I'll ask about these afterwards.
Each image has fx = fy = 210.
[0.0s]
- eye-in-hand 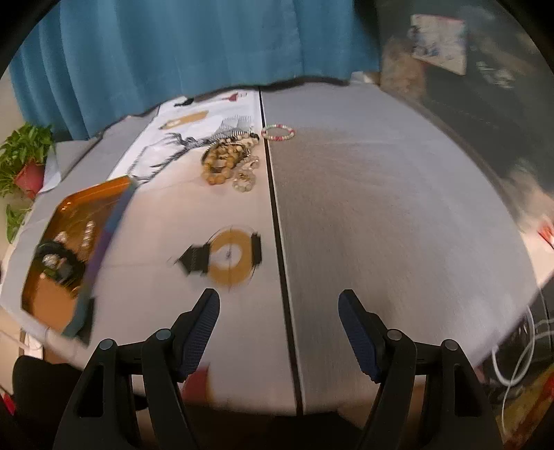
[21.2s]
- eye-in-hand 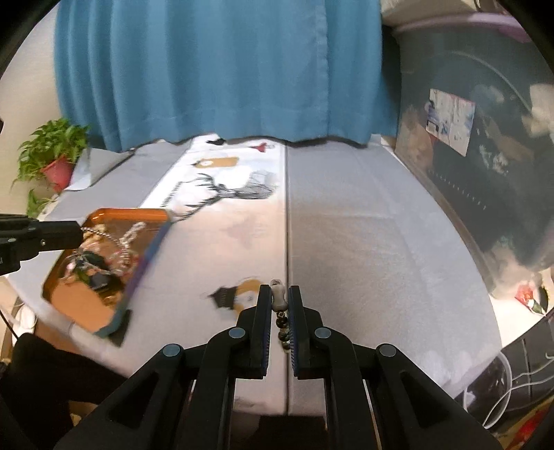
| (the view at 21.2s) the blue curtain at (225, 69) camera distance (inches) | 17.4 |
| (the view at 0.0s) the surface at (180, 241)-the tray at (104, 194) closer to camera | surface at (180, 241) |
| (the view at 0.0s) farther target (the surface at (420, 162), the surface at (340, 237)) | surface at (420, 162) |
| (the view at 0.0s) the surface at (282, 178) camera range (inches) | 9.3 |
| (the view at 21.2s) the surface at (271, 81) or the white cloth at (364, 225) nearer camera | white cloth at (364, 225) |
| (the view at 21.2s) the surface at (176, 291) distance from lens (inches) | 9.8 |
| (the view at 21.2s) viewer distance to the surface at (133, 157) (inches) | 24.8 |
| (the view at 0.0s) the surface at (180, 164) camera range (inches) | 11.2 |
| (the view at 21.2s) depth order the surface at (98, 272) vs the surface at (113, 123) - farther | surface at (113, 123) |
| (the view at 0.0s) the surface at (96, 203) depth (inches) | 10.4 |
